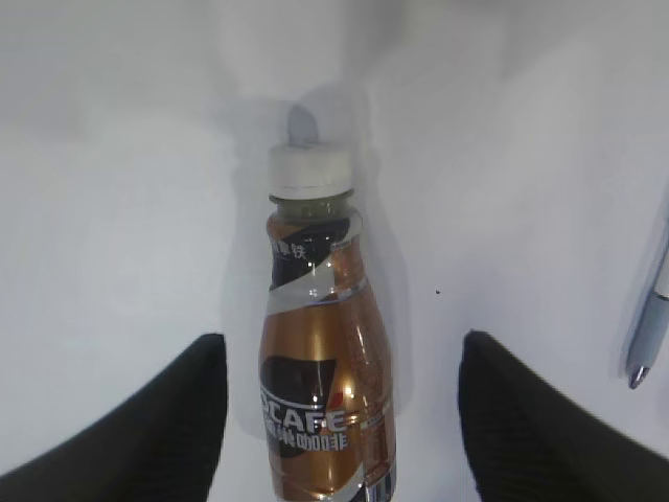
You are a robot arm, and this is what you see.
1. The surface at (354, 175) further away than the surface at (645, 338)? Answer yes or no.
no
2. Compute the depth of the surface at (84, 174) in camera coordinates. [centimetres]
Looks like 22 centimeters.
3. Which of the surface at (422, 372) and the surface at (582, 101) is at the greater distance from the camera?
My answer is the surface at (422, 372).
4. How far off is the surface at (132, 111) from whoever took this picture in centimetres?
21 centimeters from the camera.
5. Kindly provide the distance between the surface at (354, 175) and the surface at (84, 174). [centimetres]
Around 11 centimeters.
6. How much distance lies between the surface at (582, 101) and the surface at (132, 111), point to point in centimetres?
About 19 centimeters.
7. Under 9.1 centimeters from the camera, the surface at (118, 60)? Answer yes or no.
no
